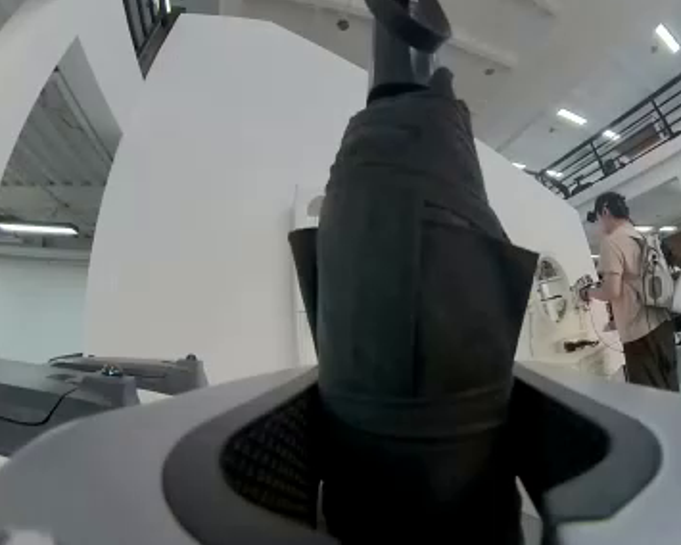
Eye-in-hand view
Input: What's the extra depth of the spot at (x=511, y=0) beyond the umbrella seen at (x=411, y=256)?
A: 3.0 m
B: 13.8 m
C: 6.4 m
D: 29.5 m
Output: A
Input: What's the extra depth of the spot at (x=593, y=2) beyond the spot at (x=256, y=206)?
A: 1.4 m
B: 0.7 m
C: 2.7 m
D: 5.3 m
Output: B
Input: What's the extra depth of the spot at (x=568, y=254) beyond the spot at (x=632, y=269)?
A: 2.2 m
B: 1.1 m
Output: B
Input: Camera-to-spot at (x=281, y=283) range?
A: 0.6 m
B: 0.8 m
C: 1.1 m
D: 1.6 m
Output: D
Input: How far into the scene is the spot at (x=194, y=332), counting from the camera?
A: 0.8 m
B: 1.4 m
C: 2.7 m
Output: B
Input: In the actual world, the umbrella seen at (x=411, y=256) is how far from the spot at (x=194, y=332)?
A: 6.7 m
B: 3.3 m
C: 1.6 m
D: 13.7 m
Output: C
